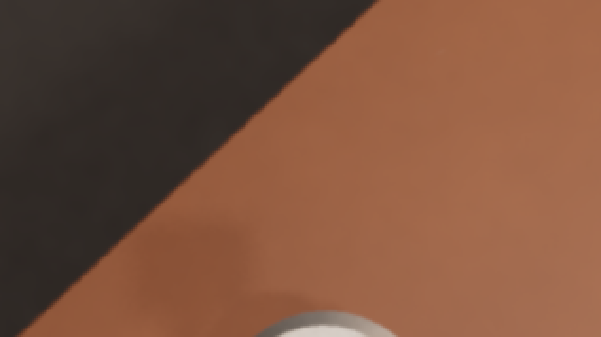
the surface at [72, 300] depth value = 33 cm
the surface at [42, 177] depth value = 76 cm
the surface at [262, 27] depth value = 88 cm
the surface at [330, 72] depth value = 35 cm
